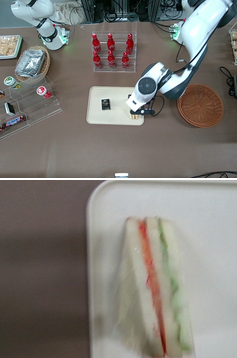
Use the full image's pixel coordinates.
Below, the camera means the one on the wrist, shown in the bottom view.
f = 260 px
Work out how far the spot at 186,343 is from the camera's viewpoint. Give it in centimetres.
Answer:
Around 23.3 centimetres.
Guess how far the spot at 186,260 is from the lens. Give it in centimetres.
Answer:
It's 29.4 centimetres away.
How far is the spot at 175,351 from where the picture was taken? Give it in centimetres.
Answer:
22.6 centimetres or so.
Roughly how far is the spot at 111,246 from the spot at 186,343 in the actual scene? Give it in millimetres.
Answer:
Best guess: 132 millimetres.
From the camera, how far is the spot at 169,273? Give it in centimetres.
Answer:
Roughly 26.1 centimetres.
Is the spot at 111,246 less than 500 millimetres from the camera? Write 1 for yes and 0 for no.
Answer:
1
